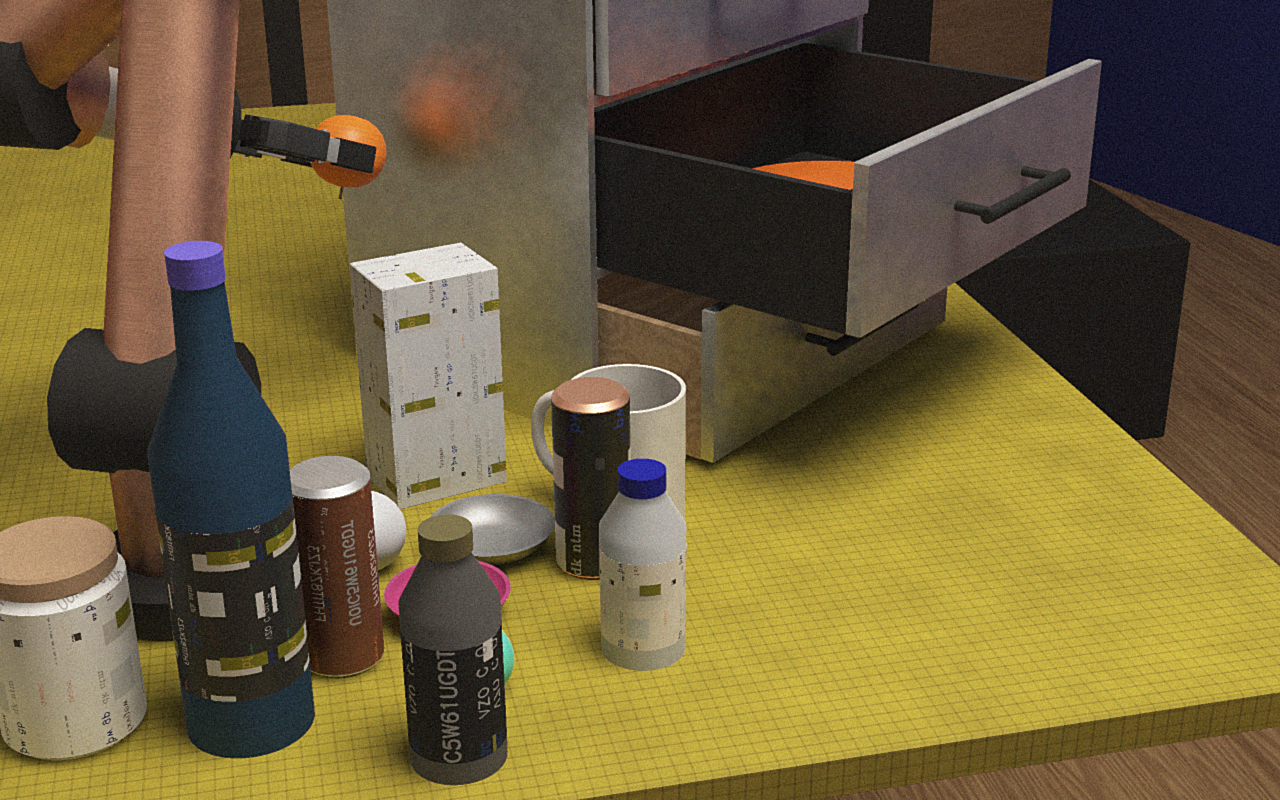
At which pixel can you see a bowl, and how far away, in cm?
[503, 525], 123.2 cm

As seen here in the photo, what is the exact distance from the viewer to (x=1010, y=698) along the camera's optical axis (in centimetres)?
103.8

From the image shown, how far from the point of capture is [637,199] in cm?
127.1

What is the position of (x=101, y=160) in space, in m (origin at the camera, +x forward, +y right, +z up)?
(2.095, -0.668, 0.297)

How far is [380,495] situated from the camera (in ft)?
3.841

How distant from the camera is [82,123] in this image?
1.167 metres

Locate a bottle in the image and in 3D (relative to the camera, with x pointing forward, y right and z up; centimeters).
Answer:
[452,658], at (92.8, -10.3, -14.2)

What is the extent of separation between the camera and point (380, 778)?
3.183ft

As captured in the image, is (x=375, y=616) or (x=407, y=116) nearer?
(x=375, y=616)

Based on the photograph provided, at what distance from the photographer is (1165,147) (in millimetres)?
4461

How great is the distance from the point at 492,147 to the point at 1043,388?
51.7cm

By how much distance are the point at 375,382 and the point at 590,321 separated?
0.182 metres

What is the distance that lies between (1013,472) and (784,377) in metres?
0.196

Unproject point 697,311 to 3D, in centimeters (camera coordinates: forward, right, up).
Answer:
(159.5, 5.4, 8.4)

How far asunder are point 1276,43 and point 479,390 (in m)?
3.383

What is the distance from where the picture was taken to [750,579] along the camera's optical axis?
116.9 cm

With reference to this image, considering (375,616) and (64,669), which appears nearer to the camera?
(64,669)

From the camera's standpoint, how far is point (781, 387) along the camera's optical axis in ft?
4.475
